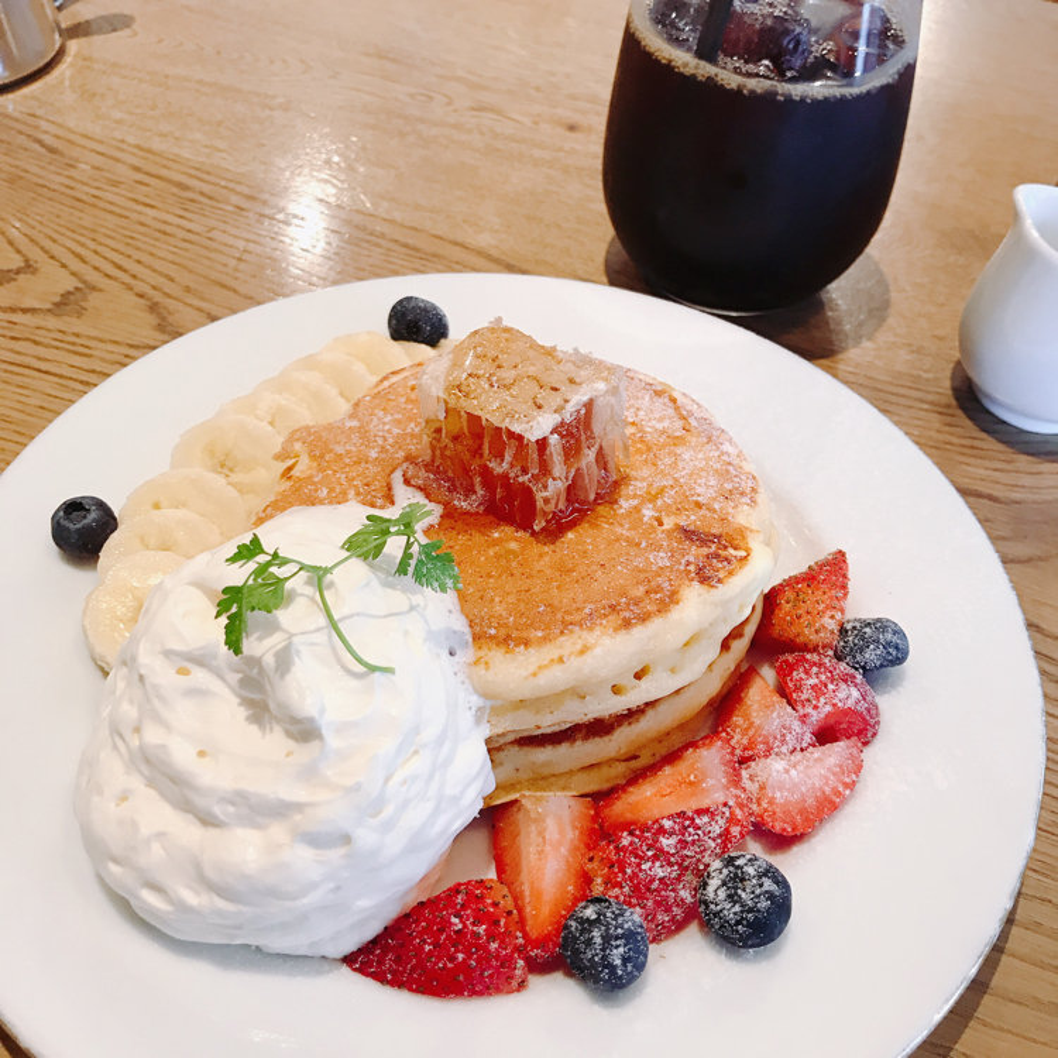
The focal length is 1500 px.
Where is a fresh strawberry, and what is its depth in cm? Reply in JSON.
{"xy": [450, 944], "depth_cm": 30.9}
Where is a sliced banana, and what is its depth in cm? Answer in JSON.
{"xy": [225, 476], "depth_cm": 39.1}
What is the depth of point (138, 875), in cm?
30.0
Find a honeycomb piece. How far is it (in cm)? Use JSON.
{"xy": [522, 428], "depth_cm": 33.0}
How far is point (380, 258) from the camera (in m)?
0.498
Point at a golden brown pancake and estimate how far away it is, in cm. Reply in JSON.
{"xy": [580, 579], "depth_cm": 33.7}
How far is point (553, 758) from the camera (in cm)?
34.3
